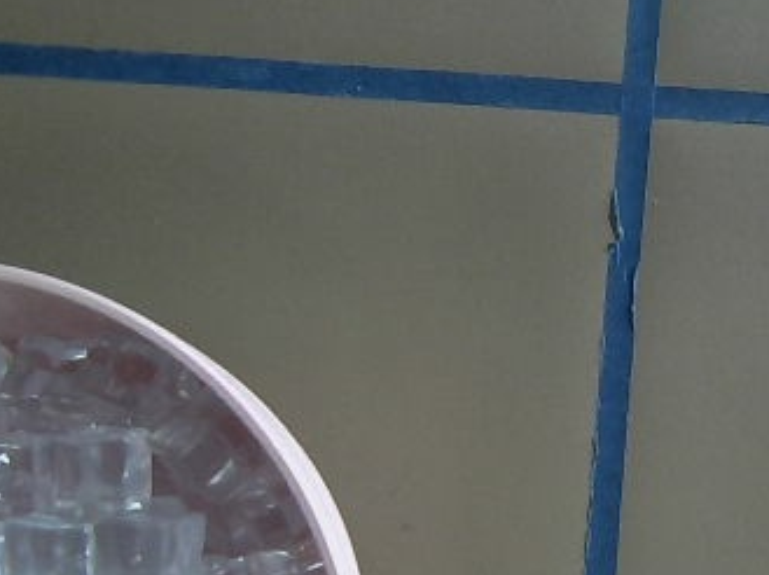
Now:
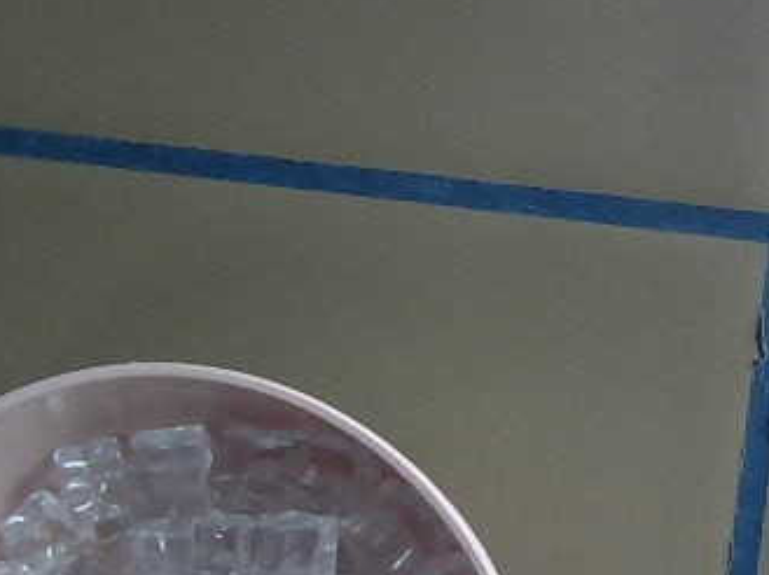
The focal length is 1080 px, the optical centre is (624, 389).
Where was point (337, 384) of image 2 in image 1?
[159, 293]
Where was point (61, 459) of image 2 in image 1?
out of view
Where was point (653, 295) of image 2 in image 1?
[497, 178]
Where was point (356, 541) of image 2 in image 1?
[169, 454]
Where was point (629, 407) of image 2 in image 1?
[478, 301]
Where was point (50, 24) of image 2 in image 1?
out of view
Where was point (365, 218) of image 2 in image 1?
[177, 109]
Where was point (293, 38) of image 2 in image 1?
out of view
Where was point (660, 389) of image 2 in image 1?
[510, 279]
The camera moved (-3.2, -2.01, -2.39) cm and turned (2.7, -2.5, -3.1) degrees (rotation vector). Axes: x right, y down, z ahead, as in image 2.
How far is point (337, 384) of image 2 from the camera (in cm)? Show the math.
In image 1: (159, 293)
Lens distortion: small
With the camera's turn undone = (159, 293) rotated by (-2.7, 2.5, 3.1) degrees = (220, 322)
Parallax in x = 220 - 337 = -117 px
Pixels from centre = 220 - 624 = -404 px
Depth = (focal length * move right - pixels from centre * move ahead) / parallax = (1080 * (-3.2) - (-404) * (-2.39)) / (-117) = (-3456 - 965.56) / (-117) = -4421.56 / (-117) = 37.8 cm
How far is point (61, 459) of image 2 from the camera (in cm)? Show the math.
In image 1: out of view, so can't triangulate
Estimated depth ~ 32.3 cm
